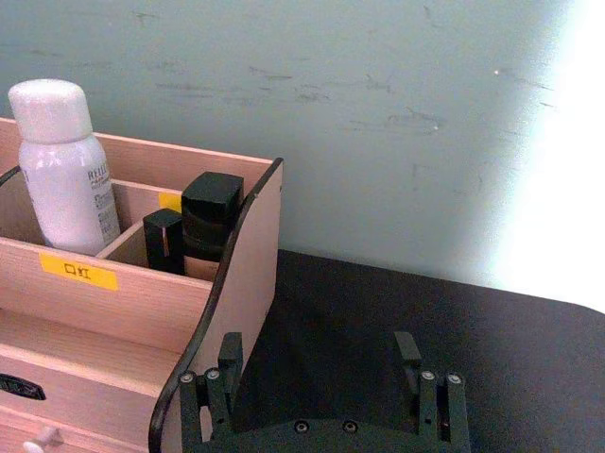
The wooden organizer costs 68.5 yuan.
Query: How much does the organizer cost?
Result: The organizer costs 68.5 yuan.
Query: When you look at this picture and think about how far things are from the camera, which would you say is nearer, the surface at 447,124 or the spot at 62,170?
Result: Of the two, the surface at 447,124 and the spot at 62,170, the one nearest the camera is the spot at 62,170.
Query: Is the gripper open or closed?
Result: The gripper is open.
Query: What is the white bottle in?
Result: A wooden organizer
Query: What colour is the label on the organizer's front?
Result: Yellow-orange
